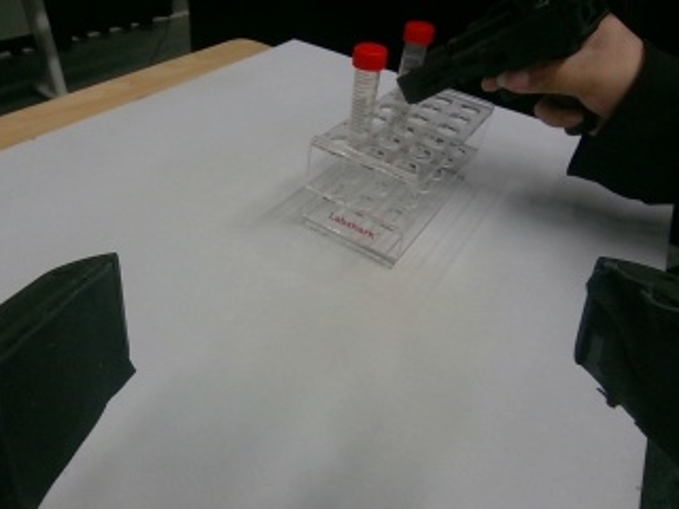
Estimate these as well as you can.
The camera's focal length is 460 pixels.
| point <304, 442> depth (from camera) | 9 in |
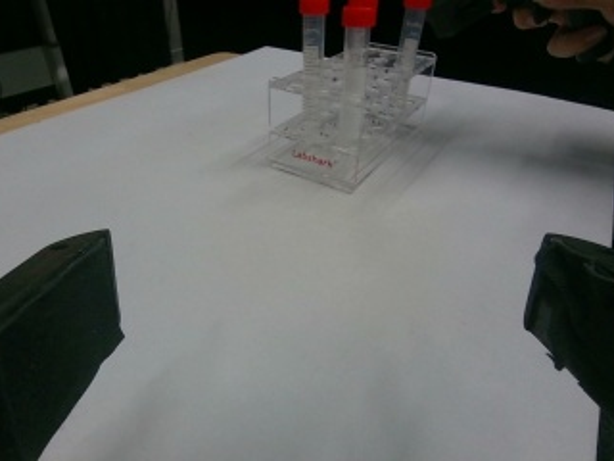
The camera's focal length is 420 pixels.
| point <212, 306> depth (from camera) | 9 in |
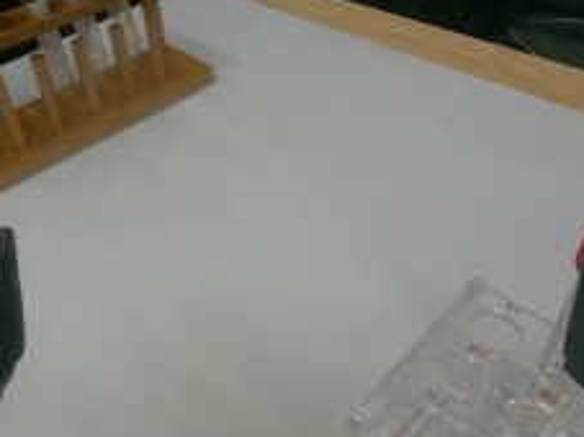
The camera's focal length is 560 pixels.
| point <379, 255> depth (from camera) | 13 in |
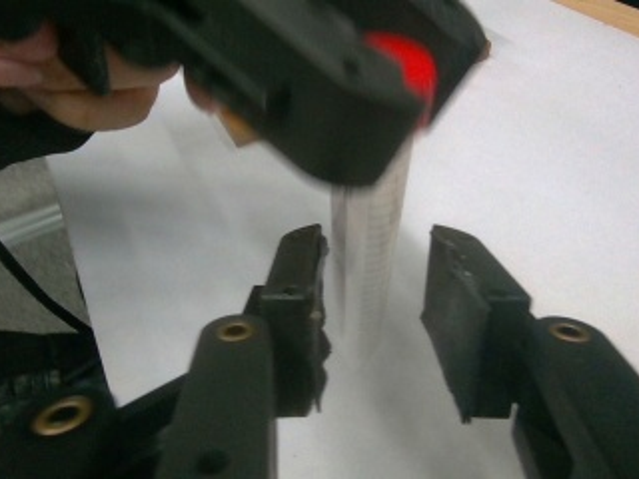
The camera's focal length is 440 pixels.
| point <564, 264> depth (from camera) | 9 in |
